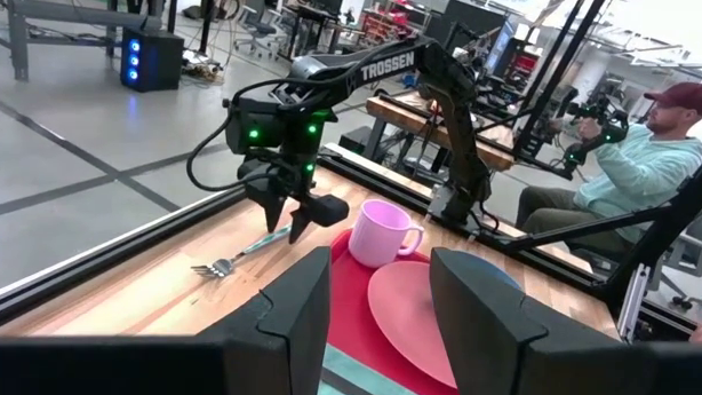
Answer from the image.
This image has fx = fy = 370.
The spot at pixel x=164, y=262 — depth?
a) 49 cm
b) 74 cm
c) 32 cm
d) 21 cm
a
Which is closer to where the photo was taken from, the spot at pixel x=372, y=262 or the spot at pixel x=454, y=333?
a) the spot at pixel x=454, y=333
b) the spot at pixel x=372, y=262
a
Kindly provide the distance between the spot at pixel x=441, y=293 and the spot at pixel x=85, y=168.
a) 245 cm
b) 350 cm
a
